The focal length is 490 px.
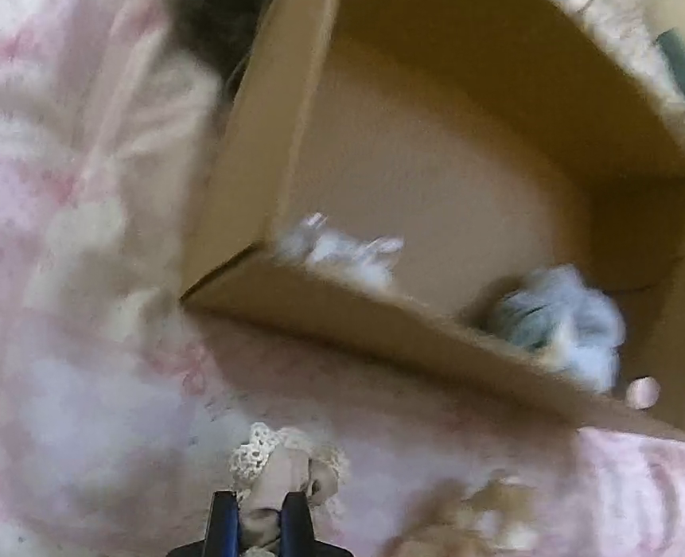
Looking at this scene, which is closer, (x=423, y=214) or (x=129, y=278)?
(x=129, y=278)

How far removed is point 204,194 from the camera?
0.20 m

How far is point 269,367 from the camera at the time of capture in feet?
0.59

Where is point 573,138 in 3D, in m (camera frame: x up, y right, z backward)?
(0.099, 0.155, -0.295)

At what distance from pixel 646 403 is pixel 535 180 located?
160 mm

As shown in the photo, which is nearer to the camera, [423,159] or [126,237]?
[126,237]

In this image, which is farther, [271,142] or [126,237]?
[126,237]

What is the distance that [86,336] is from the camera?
0.14 meters

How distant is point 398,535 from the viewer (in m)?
0.18

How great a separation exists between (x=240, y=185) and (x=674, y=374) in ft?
0.91

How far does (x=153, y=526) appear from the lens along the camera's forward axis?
5.18 inches

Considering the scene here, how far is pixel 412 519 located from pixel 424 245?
131mm

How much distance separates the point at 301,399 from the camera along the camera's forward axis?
7.07 inches

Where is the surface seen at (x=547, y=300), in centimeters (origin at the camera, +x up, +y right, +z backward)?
(-0.8, 11.3, -25.3)

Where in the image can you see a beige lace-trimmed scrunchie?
[284, 465]

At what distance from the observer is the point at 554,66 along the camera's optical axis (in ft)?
0.79

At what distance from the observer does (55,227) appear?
15.1cm

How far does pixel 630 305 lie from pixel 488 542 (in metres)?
0.22
